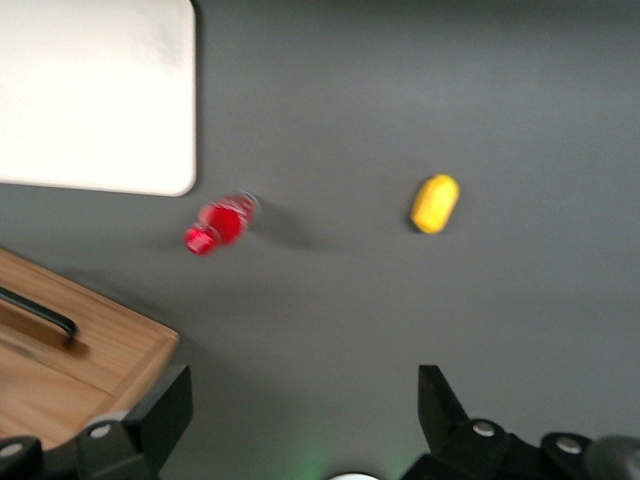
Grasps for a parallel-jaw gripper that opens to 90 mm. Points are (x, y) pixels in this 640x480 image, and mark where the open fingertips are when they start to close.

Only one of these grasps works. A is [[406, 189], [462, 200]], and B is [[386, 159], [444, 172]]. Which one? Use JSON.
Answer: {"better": "A", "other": "finger_hits_object"}

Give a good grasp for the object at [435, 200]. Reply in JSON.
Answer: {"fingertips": [[411, 190], [452, 213]]}

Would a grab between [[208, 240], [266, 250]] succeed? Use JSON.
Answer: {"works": false, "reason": "finger_hits_object"}

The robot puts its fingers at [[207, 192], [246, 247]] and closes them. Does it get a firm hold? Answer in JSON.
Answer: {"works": false, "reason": "misses"}

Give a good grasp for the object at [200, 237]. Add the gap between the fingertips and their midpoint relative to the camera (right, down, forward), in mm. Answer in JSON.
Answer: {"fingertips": [[188, 210], [236, 251]], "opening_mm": 65, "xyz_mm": [-119, -10, 409]}

